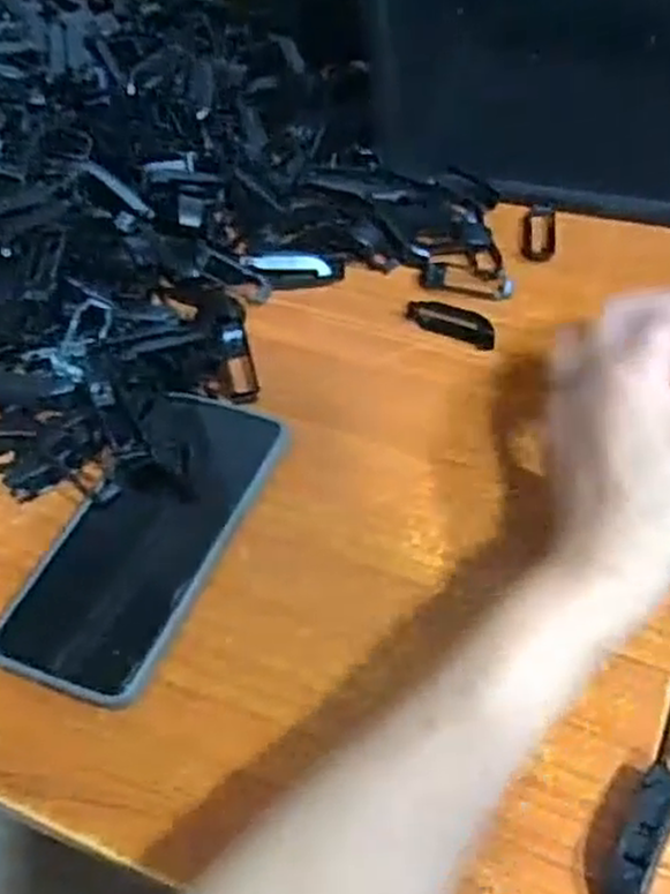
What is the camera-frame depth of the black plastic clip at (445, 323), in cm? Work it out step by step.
Opposite edges: (406, 305), (496, 337)
Real size across the line of sight: about 5.5 cm
Apparent size = sqrt((496 - 406)^2 + (337 - 305)^2) = 96 px
Focal length: about 870 px
Depth = focal length * real size / apparent size = 870 * 5.5 / 96 = 49.8 cm
